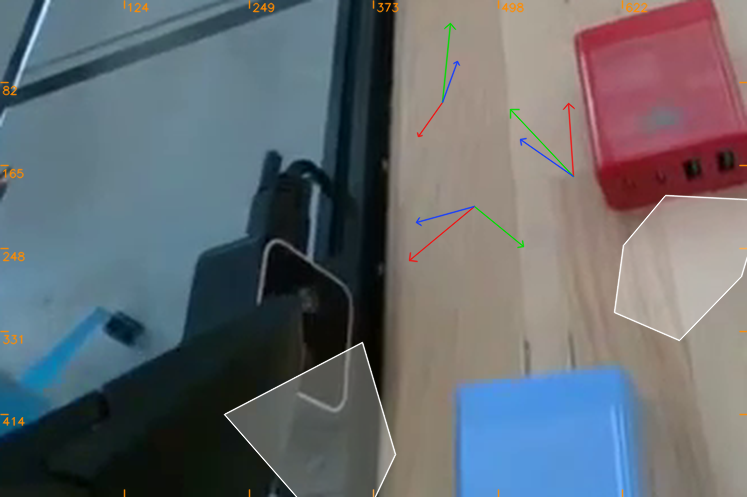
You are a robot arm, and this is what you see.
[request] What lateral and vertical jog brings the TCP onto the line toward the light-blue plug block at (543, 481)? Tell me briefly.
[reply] Just 0.007 m to the right and 0.068 m down.
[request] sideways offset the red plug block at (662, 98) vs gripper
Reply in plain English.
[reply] For the red plug block at (662, 98): 0.046 m to the right.
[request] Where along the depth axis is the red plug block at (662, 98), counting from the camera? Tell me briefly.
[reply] 0.219 m or so.
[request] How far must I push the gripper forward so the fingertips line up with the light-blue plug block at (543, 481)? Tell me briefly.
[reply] 0.045 m more.
